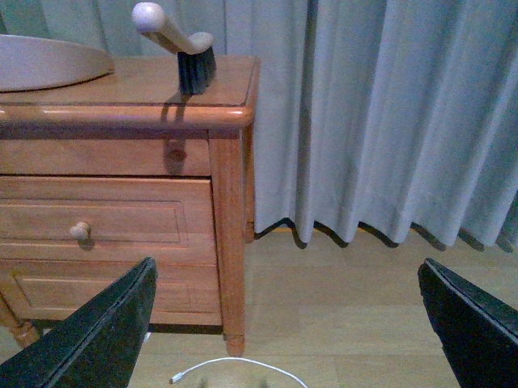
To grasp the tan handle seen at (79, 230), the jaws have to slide left.
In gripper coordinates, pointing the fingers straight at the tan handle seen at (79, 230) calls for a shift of 26.5 cm to the left and 20.0 cm down.
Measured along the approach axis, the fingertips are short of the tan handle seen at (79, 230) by 29.4 cm.
